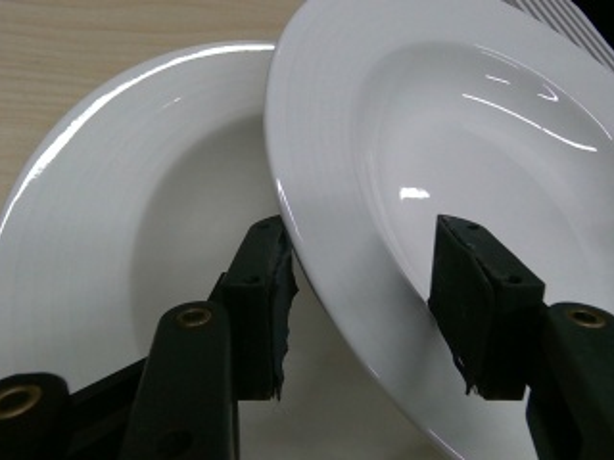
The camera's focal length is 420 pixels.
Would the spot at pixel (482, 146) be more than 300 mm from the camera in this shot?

nope

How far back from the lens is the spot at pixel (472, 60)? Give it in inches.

7.1 in

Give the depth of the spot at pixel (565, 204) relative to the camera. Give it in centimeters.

18.6 cm

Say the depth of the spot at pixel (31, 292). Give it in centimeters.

10.4 cm

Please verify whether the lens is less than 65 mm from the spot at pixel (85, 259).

nope

